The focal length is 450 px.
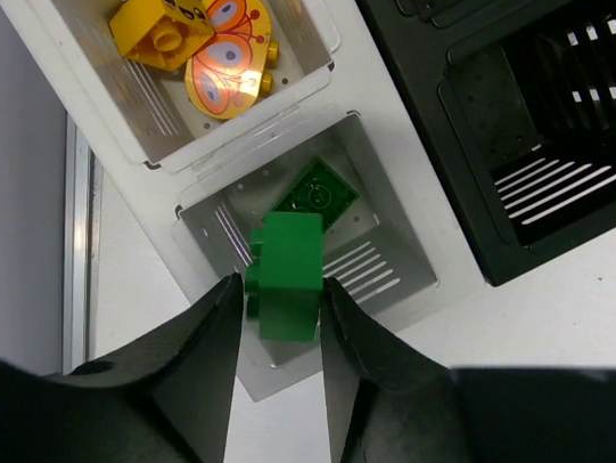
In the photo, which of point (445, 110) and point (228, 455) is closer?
point (445, 110)

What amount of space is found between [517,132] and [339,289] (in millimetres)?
197

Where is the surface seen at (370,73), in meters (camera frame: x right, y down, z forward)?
(0.022, -0.056, 0.157)

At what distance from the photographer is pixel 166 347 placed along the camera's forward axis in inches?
3.36

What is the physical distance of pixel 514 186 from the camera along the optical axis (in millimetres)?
235

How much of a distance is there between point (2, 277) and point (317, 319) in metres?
0.229

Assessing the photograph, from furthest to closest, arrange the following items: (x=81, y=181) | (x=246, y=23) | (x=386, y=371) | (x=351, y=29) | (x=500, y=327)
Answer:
(x=500, y=327) > (x=81, y=181) > (x=246, y=23) > (x=351, y=29) > (x=386, y=371)

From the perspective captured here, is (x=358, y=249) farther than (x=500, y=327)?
No

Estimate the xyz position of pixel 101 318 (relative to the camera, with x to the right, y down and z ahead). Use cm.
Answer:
(-14.6, 6.2, 31.2)

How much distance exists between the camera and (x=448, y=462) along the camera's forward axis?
0.038m

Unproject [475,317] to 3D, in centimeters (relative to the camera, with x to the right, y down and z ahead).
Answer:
(12.1, 6.2, 32.3)

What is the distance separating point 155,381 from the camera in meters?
0.066

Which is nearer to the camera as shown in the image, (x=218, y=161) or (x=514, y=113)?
(x=218, y=161)

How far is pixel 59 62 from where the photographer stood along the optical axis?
5.87 inches

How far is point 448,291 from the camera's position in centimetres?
17.8

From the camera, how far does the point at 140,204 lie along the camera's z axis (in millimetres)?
162

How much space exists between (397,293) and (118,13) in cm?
17.3

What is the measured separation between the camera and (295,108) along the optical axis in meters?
0.157

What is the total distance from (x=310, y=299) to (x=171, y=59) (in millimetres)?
150

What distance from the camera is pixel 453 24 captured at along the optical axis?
0.153 m

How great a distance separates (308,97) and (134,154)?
0.065m

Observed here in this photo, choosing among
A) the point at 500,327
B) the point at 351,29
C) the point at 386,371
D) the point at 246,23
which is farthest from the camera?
the point at 500,327

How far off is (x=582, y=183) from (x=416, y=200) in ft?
0.293
